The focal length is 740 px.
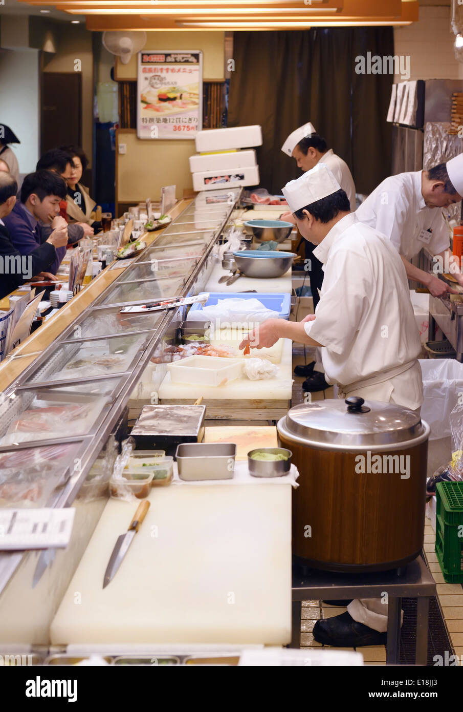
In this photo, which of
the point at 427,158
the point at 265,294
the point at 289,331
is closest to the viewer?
the point at 289,331

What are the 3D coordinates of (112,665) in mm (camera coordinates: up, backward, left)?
(-564, -1350, 217)

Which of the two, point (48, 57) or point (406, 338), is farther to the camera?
point (48, 57)

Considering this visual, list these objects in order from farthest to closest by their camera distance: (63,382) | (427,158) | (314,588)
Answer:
(427,158), (63,382), (314,588)

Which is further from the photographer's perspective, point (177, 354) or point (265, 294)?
point (265, 294)

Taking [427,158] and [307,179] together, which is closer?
[307,179]

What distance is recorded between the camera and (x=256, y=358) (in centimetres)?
290

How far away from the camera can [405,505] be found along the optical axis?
2.03m

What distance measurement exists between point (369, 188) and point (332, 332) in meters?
6.89

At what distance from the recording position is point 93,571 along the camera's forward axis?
1.62 m

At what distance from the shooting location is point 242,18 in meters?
6.09

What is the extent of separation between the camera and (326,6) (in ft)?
17.5

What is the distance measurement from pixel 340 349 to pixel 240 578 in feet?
4.20

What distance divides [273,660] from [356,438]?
79cm

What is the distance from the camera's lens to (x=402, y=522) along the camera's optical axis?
2.03 metres

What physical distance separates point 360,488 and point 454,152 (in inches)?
197

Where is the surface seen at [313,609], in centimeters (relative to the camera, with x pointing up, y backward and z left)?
(-104, -304, -34)

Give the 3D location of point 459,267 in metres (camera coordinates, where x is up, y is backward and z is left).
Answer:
(0.57, -4.75, -1.46)

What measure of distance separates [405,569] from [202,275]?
2.59m

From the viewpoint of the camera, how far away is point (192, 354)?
10.1 ft

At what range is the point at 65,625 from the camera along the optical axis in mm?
1440

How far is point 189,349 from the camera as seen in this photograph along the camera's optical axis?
315 cm

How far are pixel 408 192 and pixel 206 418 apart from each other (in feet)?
7.54
